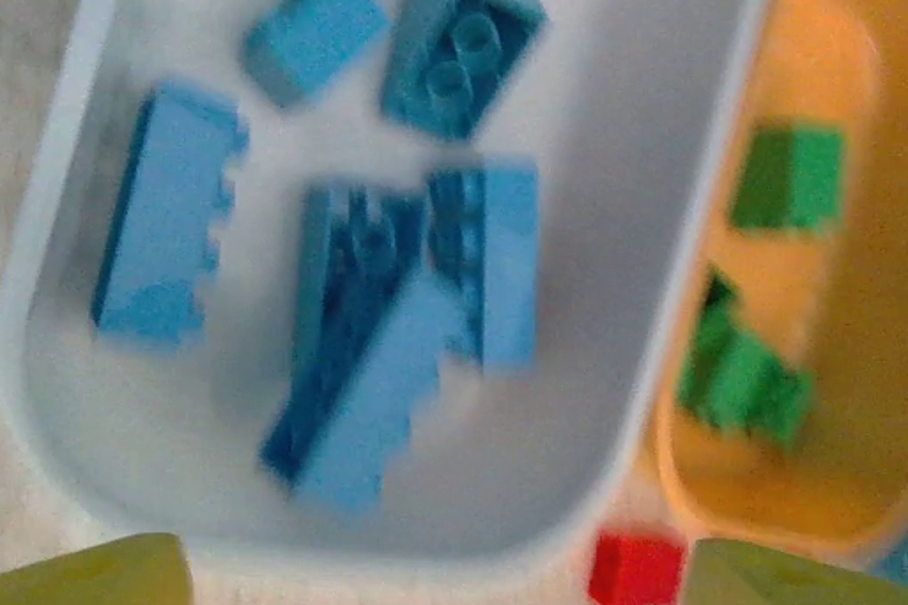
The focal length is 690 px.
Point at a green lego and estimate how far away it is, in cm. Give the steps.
Pixel: (790, 183)
Edges: (784, 226), (791, 124)
Apparent span = √((791 − 784)² + (226 − 124)²) = 102 px
Actual span ≈ 3.9 cm
Distance from the camera = focal length × actual span ÷ apparent span = 690 × 3.9 ÷ 102 = 26.4 cm
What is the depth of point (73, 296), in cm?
18.5
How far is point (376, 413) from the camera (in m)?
0.171
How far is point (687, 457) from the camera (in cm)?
29.8
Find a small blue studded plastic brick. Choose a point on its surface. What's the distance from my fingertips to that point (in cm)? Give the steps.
Where the fingertips would meet: pixel (435, 572), depth ≈ 9.3 cm
Small blue studded plastic brick: pixel (326, 20), depth ≈ 17.4 cm
Ahead = object depth − fingertip depth = 17.4 − 9.3 = 8.1 cm
Right of the fingertips ≈ -2.7 cm
Down from the fingertips ≈ -11.0 cm
Straight-line distance = √(ahead² + right² + down²) = √(8.1² + (-2.7)² + (-11.0)²) = 13.9 cm
